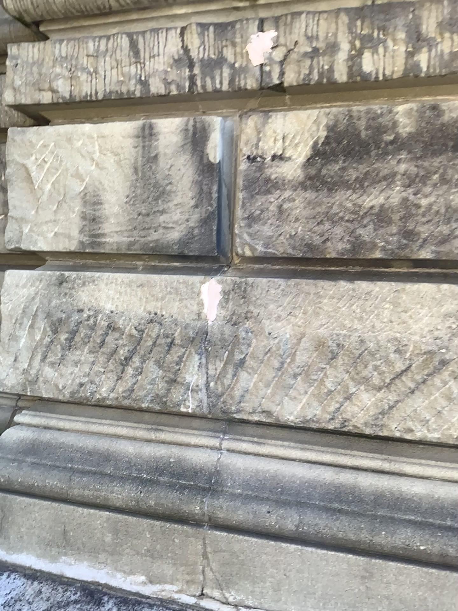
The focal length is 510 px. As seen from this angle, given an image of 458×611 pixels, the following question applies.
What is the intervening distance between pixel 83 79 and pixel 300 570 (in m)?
1.68

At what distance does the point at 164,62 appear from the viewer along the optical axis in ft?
5.36

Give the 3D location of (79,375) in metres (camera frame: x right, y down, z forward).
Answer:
(-0.51, 0.26, 1.74)

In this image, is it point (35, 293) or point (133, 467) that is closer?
point (133, 467)

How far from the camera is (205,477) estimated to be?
1.57 m

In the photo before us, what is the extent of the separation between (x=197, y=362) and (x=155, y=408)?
0.73 ft

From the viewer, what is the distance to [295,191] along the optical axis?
1.53 meters

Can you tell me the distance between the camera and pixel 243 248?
1.61m

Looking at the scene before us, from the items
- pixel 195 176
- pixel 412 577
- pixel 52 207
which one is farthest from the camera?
pixel 52 207

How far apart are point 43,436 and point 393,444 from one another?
119cm

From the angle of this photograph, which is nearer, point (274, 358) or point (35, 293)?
point (274, 358)

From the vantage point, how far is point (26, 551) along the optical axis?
1692mm

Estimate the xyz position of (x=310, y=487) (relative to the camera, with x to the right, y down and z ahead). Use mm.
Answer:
(243, 556, 1498)

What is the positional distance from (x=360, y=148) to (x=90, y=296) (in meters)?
0.99

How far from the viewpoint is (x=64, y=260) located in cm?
188

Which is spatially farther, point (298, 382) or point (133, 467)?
point (133, 467)

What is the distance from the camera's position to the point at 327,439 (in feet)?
5.22

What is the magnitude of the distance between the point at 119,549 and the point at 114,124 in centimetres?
138

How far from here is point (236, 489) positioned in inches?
60.3

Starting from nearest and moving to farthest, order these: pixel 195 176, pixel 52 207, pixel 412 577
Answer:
pixel 412 577 → pixel 195 176 → pixel 52 207

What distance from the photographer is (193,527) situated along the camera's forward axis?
1.52m

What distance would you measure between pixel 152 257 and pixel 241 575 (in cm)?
102

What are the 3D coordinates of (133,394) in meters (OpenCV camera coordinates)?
(-0.31, 0.31, 1.68)
